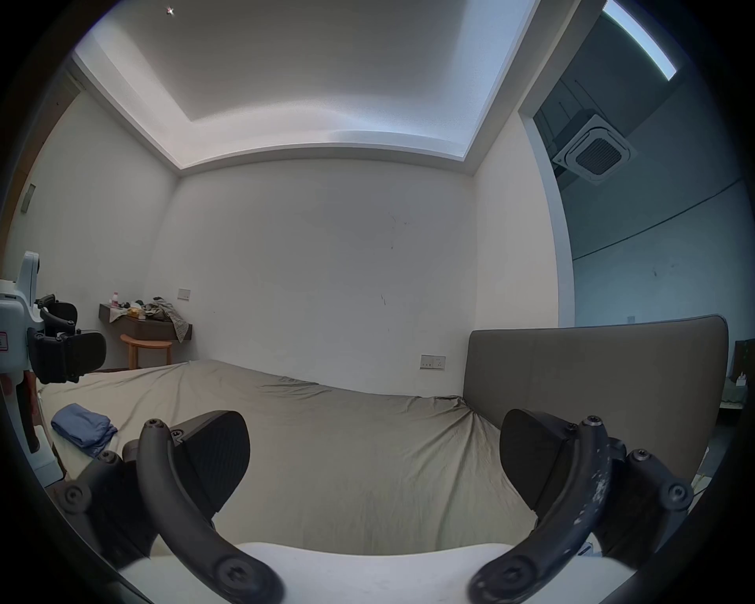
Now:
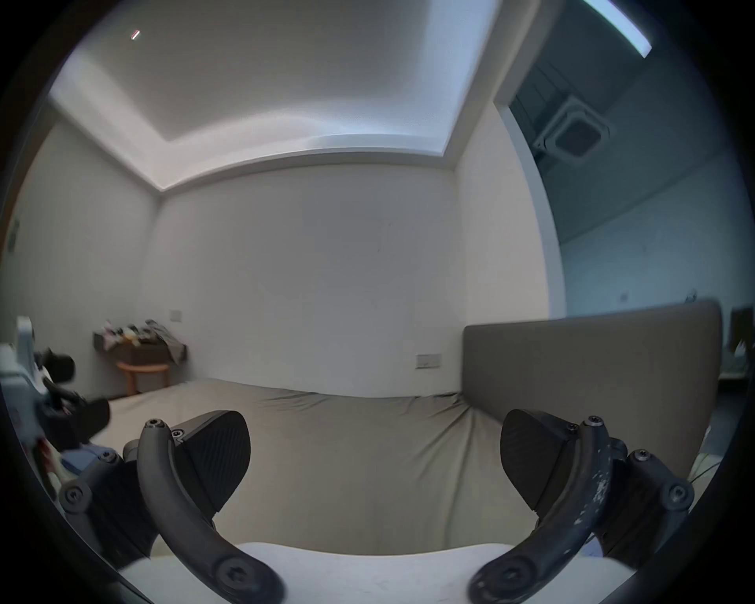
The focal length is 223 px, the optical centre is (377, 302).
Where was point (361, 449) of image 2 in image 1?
[359, 442]
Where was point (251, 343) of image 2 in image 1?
[257, 328]
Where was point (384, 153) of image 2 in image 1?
[406, 152]
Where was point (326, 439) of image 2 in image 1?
[324, 429]
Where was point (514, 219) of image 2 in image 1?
[530, 227]
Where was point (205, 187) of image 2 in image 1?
[224, 171]
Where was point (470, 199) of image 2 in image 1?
[488, 206]
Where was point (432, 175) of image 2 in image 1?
[452, 179]
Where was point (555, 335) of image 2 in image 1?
[562, 344]
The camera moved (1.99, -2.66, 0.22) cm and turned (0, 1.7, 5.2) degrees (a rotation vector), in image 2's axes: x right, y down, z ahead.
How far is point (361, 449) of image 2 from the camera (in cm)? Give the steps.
Match in image 1: (359, 442)
Lens distortion: too large to triangulate
Depth ~ 74.4 cm
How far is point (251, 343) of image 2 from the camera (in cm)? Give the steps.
Match in image 1: (257, 328)
Lens distortion: too large to triangulate
Depth ~ 149.1 cm
